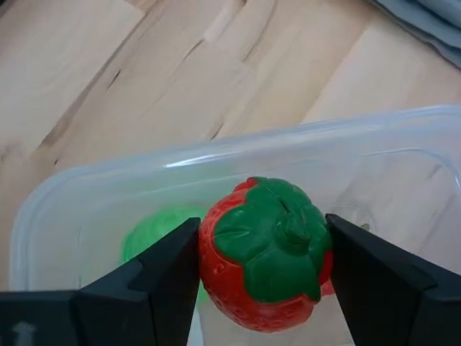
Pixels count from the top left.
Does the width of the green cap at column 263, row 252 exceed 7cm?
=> No.
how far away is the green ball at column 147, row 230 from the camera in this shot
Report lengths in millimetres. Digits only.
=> 185
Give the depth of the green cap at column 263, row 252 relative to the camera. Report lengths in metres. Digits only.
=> 0.083
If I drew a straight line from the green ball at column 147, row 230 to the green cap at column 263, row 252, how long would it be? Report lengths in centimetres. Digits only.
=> 11.8
